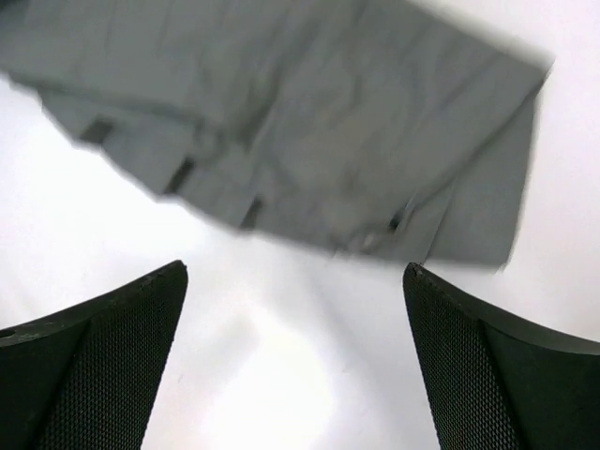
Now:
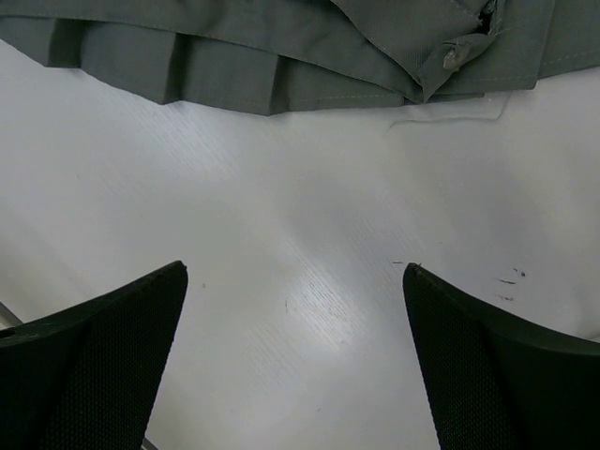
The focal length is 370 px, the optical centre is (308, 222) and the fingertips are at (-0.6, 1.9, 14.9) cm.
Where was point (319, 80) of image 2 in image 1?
[279, 221]
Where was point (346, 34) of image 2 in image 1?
[305, 200]
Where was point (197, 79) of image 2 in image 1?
[191, 188]
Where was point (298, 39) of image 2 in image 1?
[271, 192]
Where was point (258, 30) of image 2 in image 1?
[247, 175]
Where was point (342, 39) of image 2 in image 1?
[302, 202]
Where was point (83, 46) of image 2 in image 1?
[109, 135]
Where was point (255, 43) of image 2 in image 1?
[242, 182]
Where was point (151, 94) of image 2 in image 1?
[153, 186]
